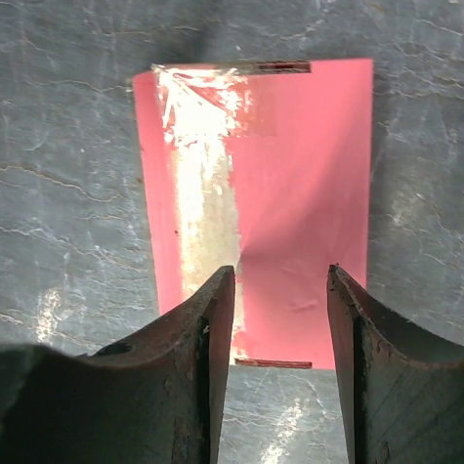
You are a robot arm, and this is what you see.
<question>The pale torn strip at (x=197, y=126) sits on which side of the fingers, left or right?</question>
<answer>left</answer>
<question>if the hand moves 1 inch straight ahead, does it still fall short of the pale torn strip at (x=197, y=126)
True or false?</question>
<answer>true</answer>
